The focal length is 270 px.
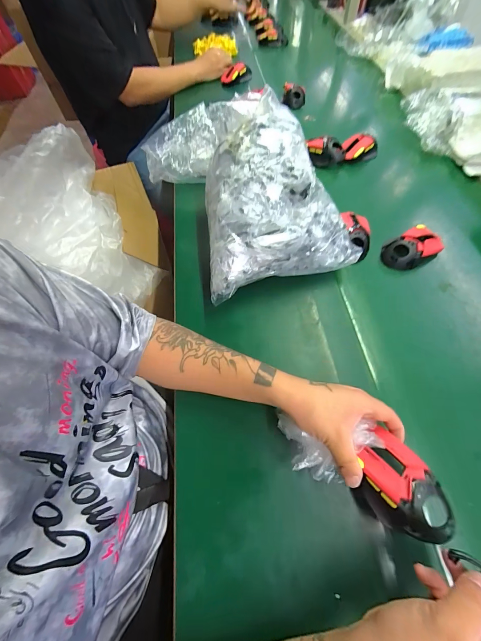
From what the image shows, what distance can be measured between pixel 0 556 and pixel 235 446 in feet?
0.794

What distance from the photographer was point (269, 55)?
106.0cm

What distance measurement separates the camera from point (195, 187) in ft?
2.158

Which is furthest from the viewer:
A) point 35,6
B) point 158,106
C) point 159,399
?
point 158,106

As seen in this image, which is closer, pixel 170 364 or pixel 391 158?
pixel 170 364

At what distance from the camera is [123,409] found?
36.6 centimetres

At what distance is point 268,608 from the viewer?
30.3cm

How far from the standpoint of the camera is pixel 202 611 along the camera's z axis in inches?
12.16

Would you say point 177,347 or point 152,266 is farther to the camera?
point 152,266

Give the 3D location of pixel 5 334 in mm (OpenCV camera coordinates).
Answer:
(-186, 10, 213)

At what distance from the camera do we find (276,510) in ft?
1.124

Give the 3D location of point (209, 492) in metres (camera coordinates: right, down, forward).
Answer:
(-0.041, 0.223, 0.361)

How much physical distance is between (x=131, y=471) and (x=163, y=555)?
0.629ft

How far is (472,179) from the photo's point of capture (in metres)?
0.605

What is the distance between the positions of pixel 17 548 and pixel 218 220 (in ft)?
1.421

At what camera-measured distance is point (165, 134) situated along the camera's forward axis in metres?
0.579

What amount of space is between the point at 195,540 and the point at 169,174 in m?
0.702

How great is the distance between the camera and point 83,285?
1.106 feet

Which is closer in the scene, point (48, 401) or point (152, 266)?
point (48, 401)

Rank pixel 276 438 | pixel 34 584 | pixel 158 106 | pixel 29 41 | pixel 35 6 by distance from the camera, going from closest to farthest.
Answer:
pixel 34 584 → pixel 276 438 → pixel 35 6 → pixel 158 106 → pixel 29 41

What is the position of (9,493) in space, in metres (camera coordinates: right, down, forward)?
(-0.165, 0.123, 0.197)

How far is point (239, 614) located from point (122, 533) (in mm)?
154

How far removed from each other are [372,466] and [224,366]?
0.671 ft
